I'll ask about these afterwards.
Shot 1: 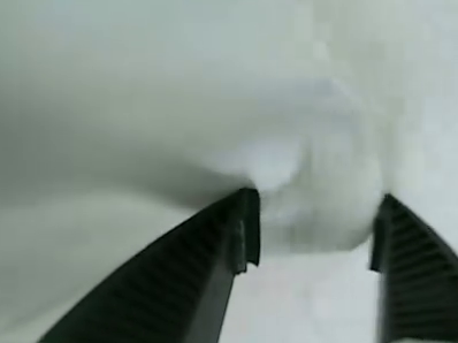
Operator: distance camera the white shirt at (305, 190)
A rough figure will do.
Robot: Approx. 5 in.
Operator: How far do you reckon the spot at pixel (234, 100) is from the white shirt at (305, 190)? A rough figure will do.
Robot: Approx. 1 in.
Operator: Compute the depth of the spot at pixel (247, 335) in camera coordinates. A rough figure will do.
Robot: Approx. 6 in.
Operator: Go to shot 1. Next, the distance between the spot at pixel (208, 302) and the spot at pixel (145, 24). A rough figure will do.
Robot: Approx. 2 in.
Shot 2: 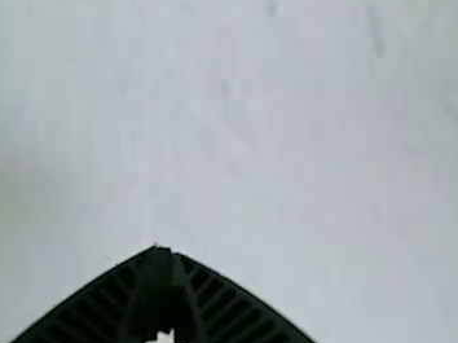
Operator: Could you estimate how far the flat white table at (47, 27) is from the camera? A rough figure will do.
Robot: Approx. 10 in.
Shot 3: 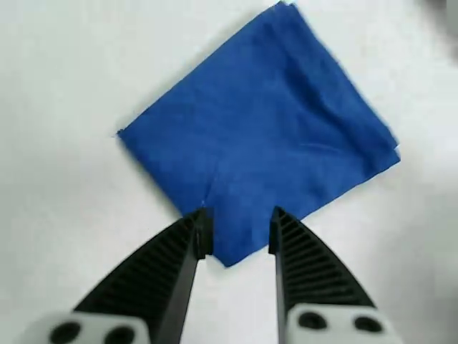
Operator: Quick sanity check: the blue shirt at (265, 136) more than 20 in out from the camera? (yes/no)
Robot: No.
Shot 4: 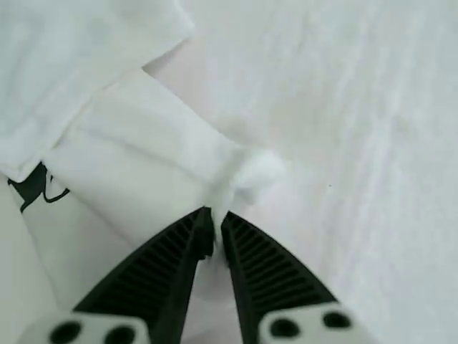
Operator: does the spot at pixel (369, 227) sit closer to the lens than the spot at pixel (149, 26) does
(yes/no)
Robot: Yes.
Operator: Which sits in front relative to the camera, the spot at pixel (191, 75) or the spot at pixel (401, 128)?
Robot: The spot at pixel (401, 128).
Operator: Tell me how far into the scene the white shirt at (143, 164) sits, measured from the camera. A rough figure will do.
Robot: Approx. 6 in.
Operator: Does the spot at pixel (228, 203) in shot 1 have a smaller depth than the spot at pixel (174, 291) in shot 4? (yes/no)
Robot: No.
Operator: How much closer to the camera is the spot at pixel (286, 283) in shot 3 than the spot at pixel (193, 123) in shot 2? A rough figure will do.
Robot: 6 in.
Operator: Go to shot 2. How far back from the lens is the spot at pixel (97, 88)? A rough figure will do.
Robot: Approx. 10 in.
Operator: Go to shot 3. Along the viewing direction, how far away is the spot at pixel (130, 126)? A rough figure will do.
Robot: Approx. 10 in.
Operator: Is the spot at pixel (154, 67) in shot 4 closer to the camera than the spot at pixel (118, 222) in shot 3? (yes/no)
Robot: Yes.
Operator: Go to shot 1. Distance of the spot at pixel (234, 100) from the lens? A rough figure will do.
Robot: Approx. 5 in.
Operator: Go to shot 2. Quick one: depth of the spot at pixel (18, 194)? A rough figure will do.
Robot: Approx. 10 in.
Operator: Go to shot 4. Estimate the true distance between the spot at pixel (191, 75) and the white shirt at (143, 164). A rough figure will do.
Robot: Approx. 2 in.
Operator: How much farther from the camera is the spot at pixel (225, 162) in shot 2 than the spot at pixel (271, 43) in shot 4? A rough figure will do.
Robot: 4 in.
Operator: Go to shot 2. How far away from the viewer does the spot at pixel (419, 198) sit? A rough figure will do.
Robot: Approx. 9 in.
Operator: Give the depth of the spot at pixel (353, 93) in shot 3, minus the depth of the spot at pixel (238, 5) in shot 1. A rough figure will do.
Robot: 6 in.
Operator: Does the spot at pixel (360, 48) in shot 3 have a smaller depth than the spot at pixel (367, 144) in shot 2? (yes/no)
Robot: No.
